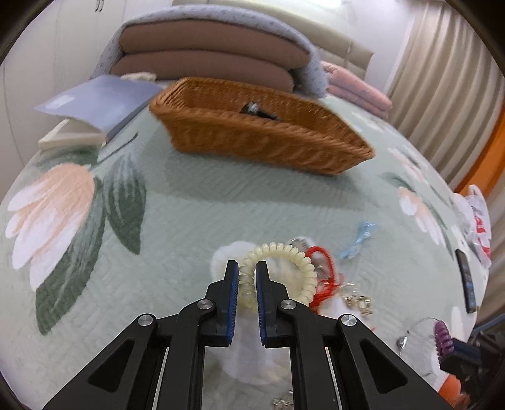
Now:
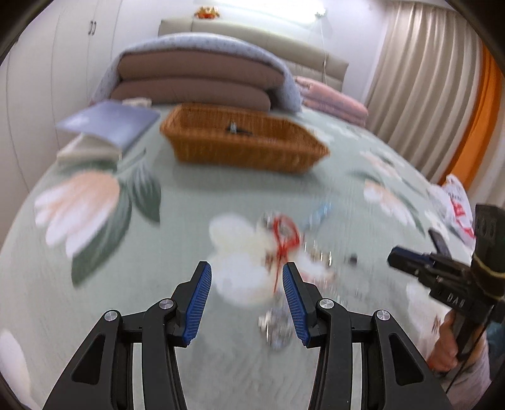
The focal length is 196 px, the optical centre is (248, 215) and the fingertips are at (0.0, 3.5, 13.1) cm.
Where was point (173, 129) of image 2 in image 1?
[170, 106]
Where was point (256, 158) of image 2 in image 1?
[281, 152]
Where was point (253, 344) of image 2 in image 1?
out of view
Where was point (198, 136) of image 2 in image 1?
[204, 117]
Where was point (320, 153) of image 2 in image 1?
[362, 150]
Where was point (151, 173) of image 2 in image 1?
[136, 168]
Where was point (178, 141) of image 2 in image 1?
[175, 123]
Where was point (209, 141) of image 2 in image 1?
[219, 125]
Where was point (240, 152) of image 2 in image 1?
[259, 143]
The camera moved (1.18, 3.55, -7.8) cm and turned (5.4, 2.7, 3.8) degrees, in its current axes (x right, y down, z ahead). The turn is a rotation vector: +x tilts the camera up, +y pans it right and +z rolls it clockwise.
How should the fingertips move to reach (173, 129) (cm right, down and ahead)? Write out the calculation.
Match in image 1: (170, 106)
Lens distortion: too large to triangulate
Depth ≈ 23.9 cm
Right of the camera ≈ -10.4 cm
Down from the camera ≈ -12.0 cm
Offset = (right, down, depth) − fingertips = (-10.4, -12.0, 23.9) − (0.0, 3.5, 13.1) = (-10.4, -15.5, 10.8) cm
Would closing now pinch that exact spot? no
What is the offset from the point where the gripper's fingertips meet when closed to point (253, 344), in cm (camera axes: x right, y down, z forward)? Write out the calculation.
Match in image 1: out of view, so can't triangulate
Depth ≈ 13.4 cm
Right of the camera ≈ 0.4 cm
Down from the camera ≈ 10.5 cm
Offset = (right, down, depth) − fingertips = (0.4, 10.5, 13.4) − (0.0, 3.5, 13.1) = (0.4, 7.0, 0.3) cm
Would closing now pinch that exact spot? no
